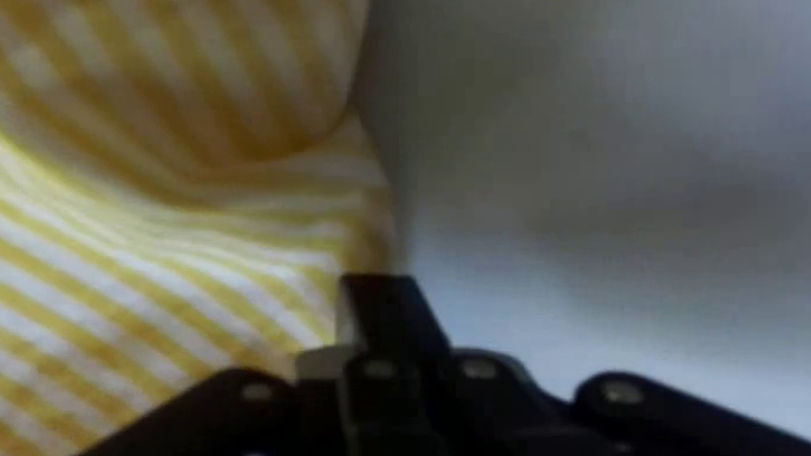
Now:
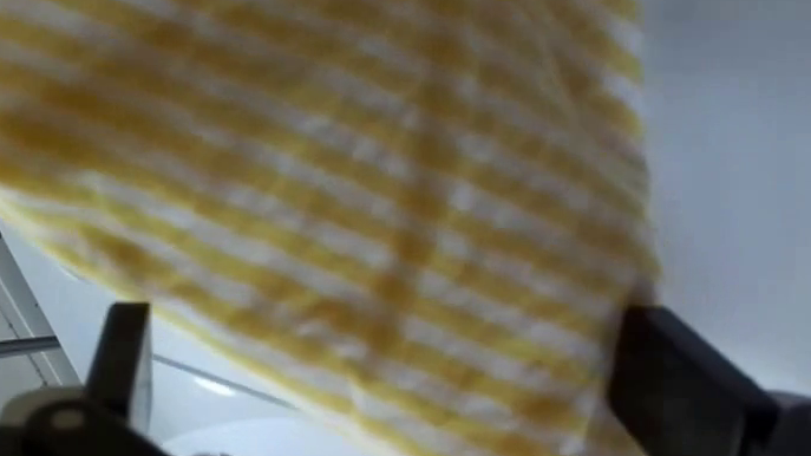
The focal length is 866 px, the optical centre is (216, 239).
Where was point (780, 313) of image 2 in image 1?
out of view
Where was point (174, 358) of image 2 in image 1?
out of view
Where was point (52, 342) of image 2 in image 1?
out of view
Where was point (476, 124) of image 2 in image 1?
out of view
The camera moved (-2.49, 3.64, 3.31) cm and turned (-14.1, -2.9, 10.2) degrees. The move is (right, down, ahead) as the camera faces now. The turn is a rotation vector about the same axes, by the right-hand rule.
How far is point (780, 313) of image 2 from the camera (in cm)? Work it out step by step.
Same point in image 1: out of view, so can't triangulate
Depth ≈ 17.9 cm
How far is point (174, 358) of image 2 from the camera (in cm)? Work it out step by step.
Same point in image 1: out of view, so can't triangulate
Depth ≈ 35.8 cm
